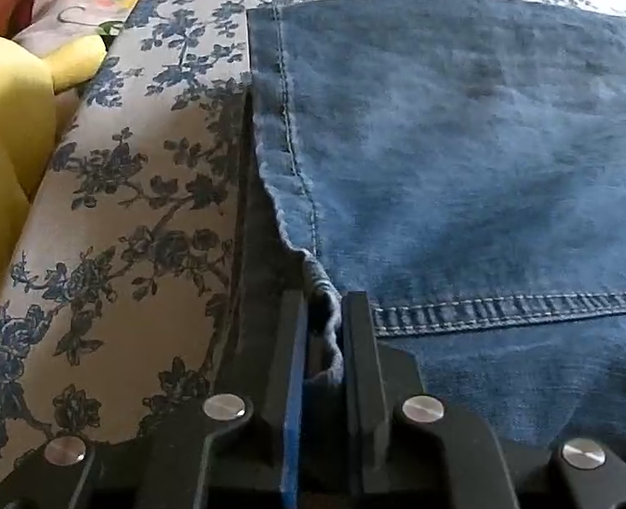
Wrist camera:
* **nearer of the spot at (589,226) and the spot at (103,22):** the spot at (589,226)
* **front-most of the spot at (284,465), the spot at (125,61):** the spot at (284,465)
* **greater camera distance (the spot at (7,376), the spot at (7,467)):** the spot at (7,376)
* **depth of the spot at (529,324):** 14.1 centimeters
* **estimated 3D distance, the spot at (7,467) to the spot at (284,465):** 12.2 centimeters
